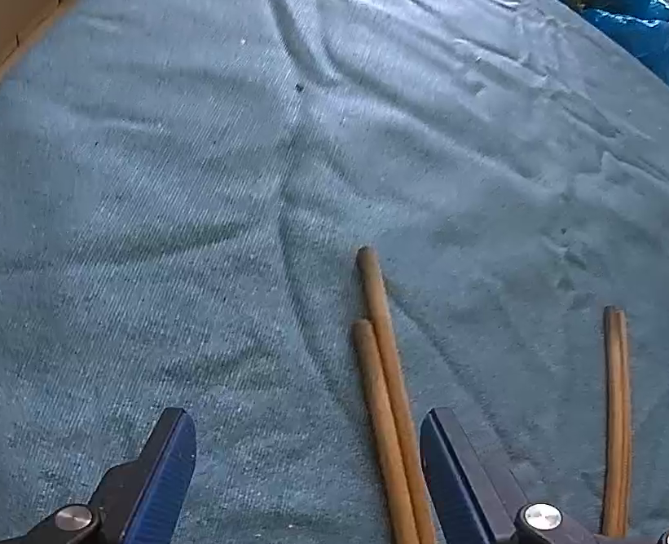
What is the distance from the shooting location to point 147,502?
0.080m

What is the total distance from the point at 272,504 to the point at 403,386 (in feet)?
0.219

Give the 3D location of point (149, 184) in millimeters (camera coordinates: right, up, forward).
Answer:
(-75, 36, 192)

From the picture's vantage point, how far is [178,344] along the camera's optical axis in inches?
6.64

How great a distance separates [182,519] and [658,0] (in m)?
0.820

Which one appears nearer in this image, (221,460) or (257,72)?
(221,460)

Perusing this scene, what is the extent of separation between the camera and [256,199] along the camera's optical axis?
20.7 cm

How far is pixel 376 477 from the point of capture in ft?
0.569

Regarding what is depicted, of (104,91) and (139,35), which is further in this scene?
(139,35)

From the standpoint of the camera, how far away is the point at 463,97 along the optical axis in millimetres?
295

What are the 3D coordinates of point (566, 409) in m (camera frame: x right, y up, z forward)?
(0.115, -0.066, 0.220)

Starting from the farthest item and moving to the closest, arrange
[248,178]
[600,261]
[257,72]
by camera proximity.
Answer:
1. [600,261]
2. [257,72]
3. [248,178]

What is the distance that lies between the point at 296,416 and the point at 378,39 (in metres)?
0.234

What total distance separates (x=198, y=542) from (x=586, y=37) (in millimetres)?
547

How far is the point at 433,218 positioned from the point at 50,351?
7.02 inches

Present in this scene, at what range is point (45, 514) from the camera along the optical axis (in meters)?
0.126

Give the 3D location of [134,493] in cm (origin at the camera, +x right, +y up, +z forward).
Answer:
(-3.7, -4.1, 8.1)

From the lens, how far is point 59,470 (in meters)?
0.134

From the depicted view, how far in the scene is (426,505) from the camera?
0.557ft

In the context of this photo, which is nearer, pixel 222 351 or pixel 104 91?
pixel 222 351

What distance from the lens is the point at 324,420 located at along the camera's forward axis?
17.6 cm

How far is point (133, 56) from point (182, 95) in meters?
0.037

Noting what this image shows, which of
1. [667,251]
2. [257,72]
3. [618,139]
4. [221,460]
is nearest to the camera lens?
[221,460]
